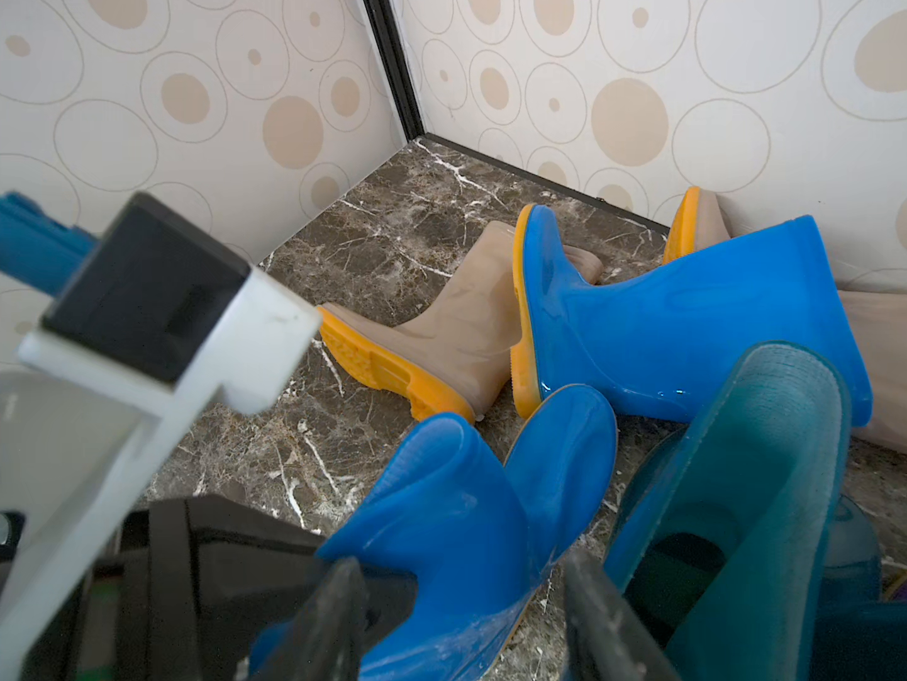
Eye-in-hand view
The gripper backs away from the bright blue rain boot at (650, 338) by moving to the left.
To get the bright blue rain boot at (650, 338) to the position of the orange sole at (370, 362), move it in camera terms 27.0 cm to the left, 2.4 cm down and 7.2 cm forward.
